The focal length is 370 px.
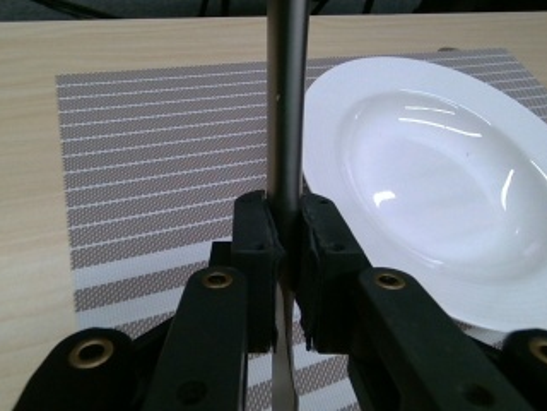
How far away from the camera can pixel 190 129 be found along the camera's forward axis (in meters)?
0.25

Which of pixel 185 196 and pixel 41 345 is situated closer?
pixel 41 345

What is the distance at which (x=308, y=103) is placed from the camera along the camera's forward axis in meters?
0.24

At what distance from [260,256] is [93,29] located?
295 millimetres

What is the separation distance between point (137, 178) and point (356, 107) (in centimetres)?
15.7

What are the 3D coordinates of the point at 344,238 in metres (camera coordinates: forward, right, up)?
(0.083, 0.016, -0.007)

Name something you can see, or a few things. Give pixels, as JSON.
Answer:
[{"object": "knife", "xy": [286, 103]}]

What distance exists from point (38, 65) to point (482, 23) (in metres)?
0.47

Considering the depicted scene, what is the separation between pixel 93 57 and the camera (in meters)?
0.27

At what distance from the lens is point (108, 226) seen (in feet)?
0.66

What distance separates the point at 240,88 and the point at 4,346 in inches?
8.78

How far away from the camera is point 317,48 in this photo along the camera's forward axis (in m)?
0.34

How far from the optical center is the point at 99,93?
25.2 centimetres

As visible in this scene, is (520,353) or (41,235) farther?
(41,235)

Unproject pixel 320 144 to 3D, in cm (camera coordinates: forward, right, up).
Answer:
(22.9, 2.8, 3.7)

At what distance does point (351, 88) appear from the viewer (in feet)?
0.88

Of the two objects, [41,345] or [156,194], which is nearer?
[41,345]

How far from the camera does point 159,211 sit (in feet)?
0.70
